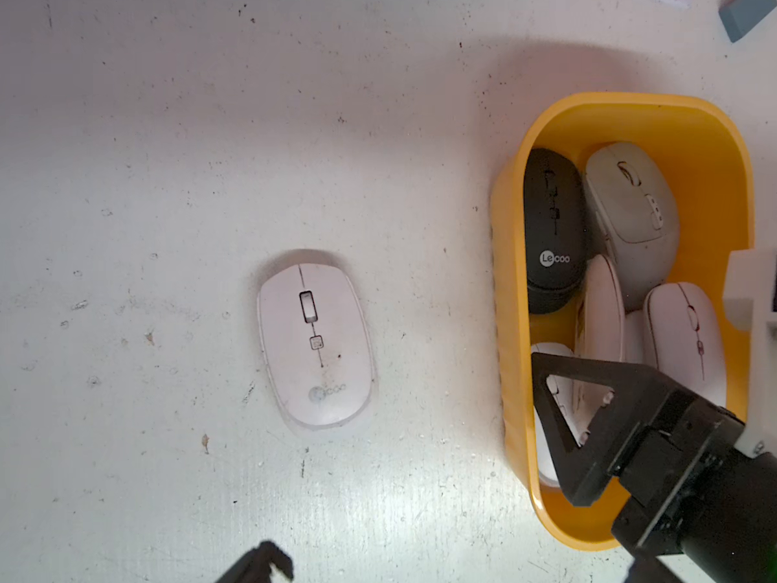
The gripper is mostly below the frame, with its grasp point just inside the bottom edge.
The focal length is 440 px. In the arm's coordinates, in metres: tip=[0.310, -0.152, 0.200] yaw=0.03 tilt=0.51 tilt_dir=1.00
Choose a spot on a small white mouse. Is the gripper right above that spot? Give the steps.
Small white mouse: at (313, 331)
Going straight down, the gripper lands at: (361, 411)
Gap right in the image ≈ -0.026 m
Gap up in the image ≈ 0.043 m
Image right, in the arm's axes = (cos(yaw), sin(yaw)) = (cos(0.03), sin(0.03)) = (1.000, 0.030)
Image up, in the arm's axes = (-sin(yaw), cos(yaw)) = (-0.030, 1.000)
Move = gap right · image right + gap up · image up = -0.026 · (1.000, 0.030) + 0.043 · (-0.030, 1.000) = (-0.027, 0.042) m
Goal = tip + move = (0.310, -0.152) + (-0.027, 0.042) = (0.283, -0.110) m
Length of the move = √((-0.027)² + 0.042²) = 0.050 m
Lined up (within 0.02 m)? 0.050 ≥ 0.02, so no
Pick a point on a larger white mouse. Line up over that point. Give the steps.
Larger white mouse: at (633, 206)
Going straight down, the gripper lands at: (361, 411)
Gap right in the image ≈ 0.173 m
Gap up in the image ≈ 0.115 m
Image right, in the arm's axes = (cos(yaw), sin(yaw)) = (cos(0.03), sin(0.03)) = (1.000, 0.030)
Image up, in the arm's axes = (-sin(yaw), cos(yaw)) = (-0.030, 1.000)
Move = gap right · image right + gap up · image up = 0.173 · (1.000, 0.030) + 0.115 · (-0.030, 1.000) = (0.170, 0.120) m
Goal = tip + move = (0.310, -0.152) + (0.170, 0.120) = (0.480, -0.032) m
Length of the move = √(0.170² + 0.120²) = 0.208 m
Lined up already (within 0.02 m)? 0.208 ≥ 0.02, so no
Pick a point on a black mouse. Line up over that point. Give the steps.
Black mouse: at (555, 204)
Going straight down, the gripper lands at: (361, 411)
Gap right in the image ≈ 0.121 m
Gap up in the image ≈ 0.115 m
Image right, in the arm's axes = (cos(yaw), sin(yaw)) = (cos(0.03), sin(0.03)) = (1.000, 0.030)
Image up, in the arm's axes = (-sin(yaw), cos(yaw)) = (-0.030, 1.000)
Move = gap right · image right + gap up · image up = 0.121 · (1.000, 0.030) + 0.115 · (-0.030, 1.000) = (0.118, 0.119) m
Goal = tip + move = (0.310, -0.152) + (0.118, 0.119) = (0.428, -0.033) m
Length of the move = √(0.118² + 0.119²) = 0.168 m
Lined up already (within 0.02 m)? 0.168 ≥ 0.02, so no
